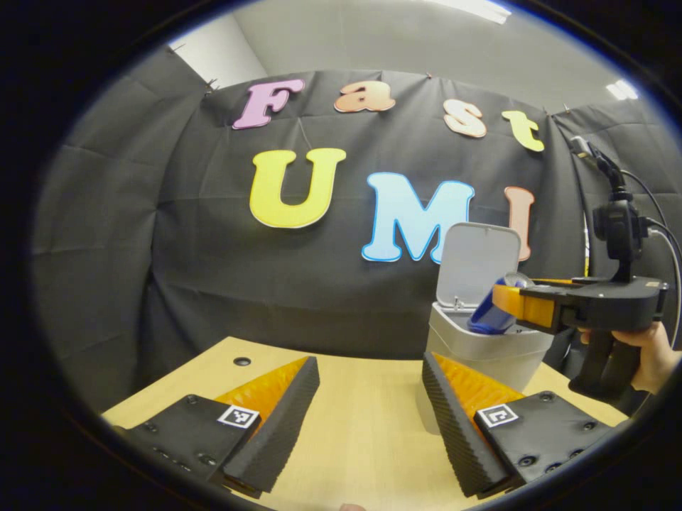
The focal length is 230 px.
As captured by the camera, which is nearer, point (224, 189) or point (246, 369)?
point (246, 369)

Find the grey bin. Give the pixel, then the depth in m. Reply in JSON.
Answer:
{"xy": [483, 351], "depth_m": 0.279}

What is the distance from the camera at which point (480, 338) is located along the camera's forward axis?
0.279 meters

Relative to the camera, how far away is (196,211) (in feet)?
2.640

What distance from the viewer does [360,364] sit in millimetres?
696

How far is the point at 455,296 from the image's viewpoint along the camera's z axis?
47.6cm

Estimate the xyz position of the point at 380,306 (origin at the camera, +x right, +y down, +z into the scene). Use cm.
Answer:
(13.2, 20.0, 74.8)

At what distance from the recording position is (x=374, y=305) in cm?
74.9

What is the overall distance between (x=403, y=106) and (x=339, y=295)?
929mm

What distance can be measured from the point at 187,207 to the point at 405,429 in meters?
1.146

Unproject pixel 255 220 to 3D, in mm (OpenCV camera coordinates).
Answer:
(-319, -148, 793)

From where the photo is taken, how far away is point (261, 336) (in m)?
0.800

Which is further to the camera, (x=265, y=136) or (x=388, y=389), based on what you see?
(x=265, y=136)

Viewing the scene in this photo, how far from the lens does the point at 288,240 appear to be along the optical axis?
77.9 centimetres

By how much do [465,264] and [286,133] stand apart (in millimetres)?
859

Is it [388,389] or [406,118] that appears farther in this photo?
[406,118]

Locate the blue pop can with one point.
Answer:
(486, 319)

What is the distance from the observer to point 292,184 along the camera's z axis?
78.7 cm

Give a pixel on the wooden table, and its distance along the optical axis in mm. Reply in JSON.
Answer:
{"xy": [355, 426], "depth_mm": 377}

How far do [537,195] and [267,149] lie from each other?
120.4 centimetres
